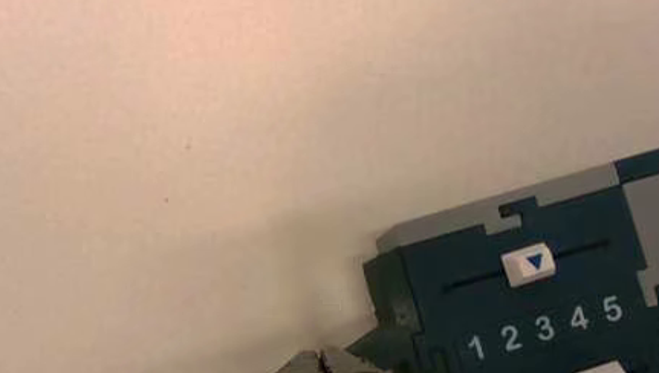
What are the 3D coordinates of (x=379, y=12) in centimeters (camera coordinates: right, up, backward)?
(2.8, 9.8, -39.5)

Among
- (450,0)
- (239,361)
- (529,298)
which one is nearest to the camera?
(529,298)

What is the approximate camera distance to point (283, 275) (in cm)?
36.9

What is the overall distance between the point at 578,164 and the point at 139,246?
251 millimetres

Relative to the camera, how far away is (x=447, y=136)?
384 millimetres

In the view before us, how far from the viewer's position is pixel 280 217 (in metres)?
0.37

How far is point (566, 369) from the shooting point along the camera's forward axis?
11.01 inches

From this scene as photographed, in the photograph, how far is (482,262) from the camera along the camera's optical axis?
28.5 centimetres

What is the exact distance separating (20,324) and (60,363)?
32 millimetres

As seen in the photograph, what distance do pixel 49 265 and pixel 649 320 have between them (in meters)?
0.31

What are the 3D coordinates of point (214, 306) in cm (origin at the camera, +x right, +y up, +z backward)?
(-6.5, -6.8, -36.5)

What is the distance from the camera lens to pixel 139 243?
0.37 metres

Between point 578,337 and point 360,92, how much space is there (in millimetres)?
180

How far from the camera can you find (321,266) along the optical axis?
1.215 feet

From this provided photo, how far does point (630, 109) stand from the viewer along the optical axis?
1.280ft

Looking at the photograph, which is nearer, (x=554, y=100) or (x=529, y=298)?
(x=529, y=298)

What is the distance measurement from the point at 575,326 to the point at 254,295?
168 mm

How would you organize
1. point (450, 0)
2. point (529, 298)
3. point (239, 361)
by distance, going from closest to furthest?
point (529, 298)
point (239, 361)
point (450, 0)

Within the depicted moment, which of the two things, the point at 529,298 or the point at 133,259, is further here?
the point at 133,259

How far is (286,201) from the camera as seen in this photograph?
376 millimetres

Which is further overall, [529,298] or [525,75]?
[525,75]

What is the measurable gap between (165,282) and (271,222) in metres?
0.07

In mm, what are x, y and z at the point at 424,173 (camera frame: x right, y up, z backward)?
(52, 7, -381)
